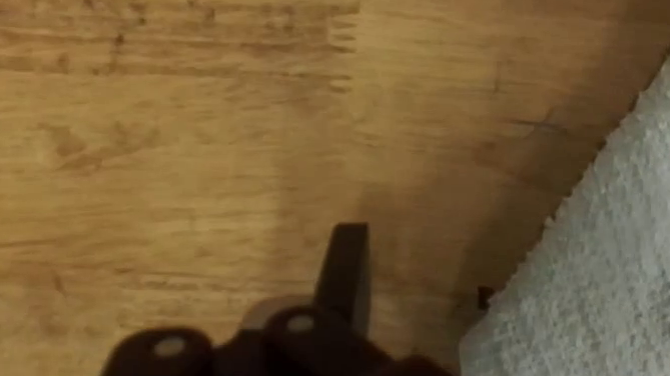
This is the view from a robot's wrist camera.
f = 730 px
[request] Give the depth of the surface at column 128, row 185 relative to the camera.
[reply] Its depth is about 7.6 in.
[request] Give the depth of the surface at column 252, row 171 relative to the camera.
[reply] Its depth is about 7.5 in.
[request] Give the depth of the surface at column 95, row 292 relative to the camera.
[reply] Its depth is about 7.9 in.
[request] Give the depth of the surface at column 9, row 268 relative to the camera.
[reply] Its depth is about 8.0 in.
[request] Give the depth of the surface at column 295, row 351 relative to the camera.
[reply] Its depth is about 4.4 in.
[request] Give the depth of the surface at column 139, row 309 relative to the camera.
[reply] Its depth is about 7.9 in.
